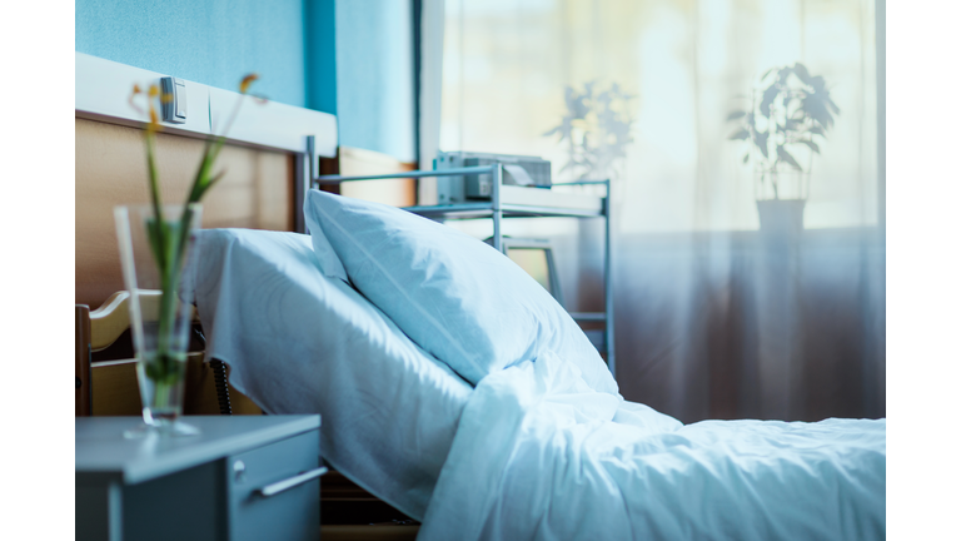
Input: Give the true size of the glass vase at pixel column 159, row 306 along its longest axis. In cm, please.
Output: Around 25.7 cm, longest side.
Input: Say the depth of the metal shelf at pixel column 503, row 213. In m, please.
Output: It's about 2.773 m away.
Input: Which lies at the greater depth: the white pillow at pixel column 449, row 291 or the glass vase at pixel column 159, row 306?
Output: Looks like the white pillow.
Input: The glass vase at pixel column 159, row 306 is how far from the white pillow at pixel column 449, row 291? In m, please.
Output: My estimate is 0.551 m.
